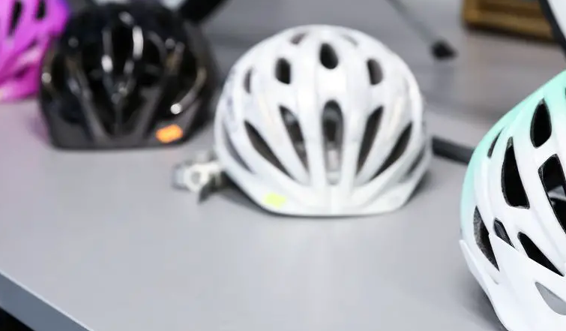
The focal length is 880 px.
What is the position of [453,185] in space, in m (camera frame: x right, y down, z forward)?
(0.19, 0.02, 1.00)

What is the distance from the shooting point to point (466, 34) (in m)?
1.73

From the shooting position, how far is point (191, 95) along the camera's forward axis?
1.16 meters

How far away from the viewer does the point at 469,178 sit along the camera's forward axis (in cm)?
70

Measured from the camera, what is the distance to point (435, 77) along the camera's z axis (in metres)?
1.37

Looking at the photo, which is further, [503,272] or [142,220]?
[142,220]

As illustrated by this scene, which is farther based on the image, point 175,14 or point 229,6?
point 229,6

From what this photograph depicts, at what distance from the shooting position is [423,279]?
30.2 inches

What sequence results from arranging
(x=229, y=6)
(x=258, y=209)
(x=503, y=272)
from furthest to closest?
(x=229, y=6), (x=258, y=209), (x=503, y=272)

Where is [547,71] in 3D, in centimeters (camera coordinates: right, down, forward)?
(43, -15, 140)

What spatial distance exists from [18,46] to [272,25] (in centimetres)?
62

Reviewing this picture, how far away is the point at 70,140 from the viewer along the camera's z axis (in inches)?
45.1

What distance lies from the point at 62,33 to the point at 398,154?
0.50 metres

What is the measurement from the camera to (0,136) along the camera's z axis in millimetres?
1222

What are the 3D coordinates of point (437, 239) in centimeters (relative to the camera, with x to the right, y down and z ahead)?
(15, 7, 85)

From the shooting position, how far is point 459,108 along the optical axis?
3.93ft

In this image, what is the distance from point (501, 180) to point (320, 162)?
0.26 meters

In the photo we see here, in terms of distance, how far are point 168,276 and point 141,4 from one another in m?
0.54

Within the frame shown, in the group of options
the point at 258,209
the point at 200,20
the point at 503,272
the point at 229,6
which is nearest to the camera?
the point at 503,272

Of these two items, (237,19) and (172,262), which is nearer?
(172,262)

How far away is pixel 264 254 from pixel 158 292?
4.5 inches

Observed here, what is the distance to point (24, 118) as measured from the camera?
1307 millimetres

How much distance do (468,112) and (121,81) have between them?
46cm
